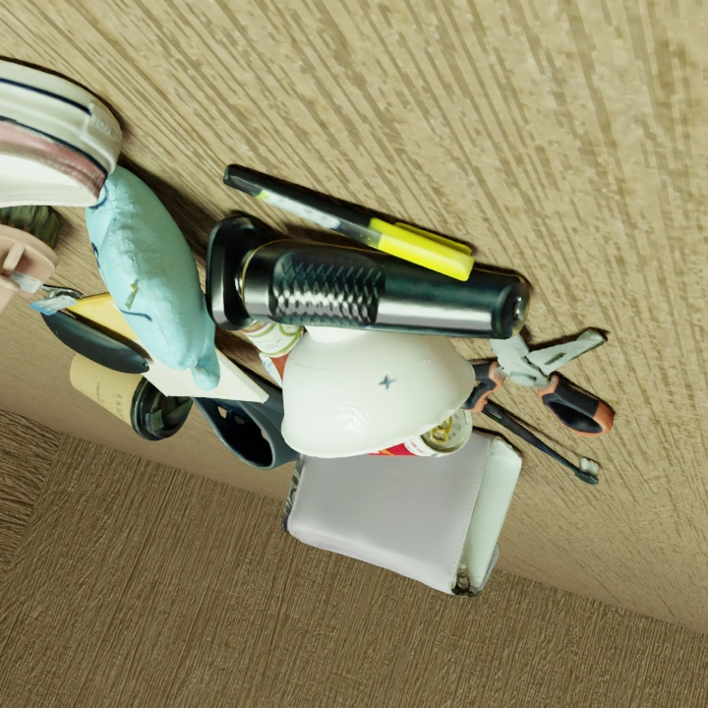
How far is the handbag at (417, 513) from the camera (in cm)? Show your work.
Edge pixels: (284, 512), (507, 512)
Real size across the line of sight ≈ 21.0 cm
Size in pixels = 507 - 284 = 223 px
Focal length ≈ 900 px
Depth = focal length · real size / size in pixels = 900 · 21.0 / 223 = 84.8 cm
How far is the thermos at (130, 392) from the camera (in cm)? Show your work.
Edge pixels: (69, 370), (183, 425)
Real size across the line of sight ≈ 14.1 cm
Size in pixels = √((183 - 69)² + (425 - 370)²) = 127 px
Depth = focal length · real size / size in pixels = 900 · 14.1 / 127 = 99.9 cm
